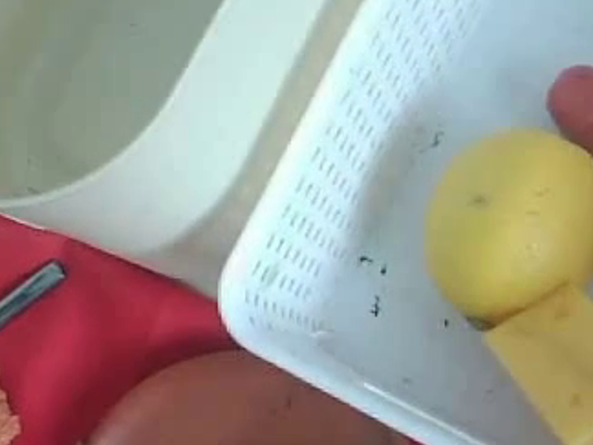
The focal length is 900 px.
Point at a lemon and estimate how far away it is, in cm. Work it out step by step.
Pixel: (517, 224)
Edges: (481, 142), (547, 294)
Size in pixels = sqrt((547 - 481)^2 + (294 - 142)^2) = 166 px
Real size ≈ 5.3 cm
Distance from the camera = focal length * real size / size in pixels = 900 * 5.3 / 166 = 28.7 cm
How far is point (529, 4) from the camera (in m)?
0.340
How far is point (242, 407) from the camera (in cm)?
34.4
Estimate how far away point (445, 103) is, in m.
0.345
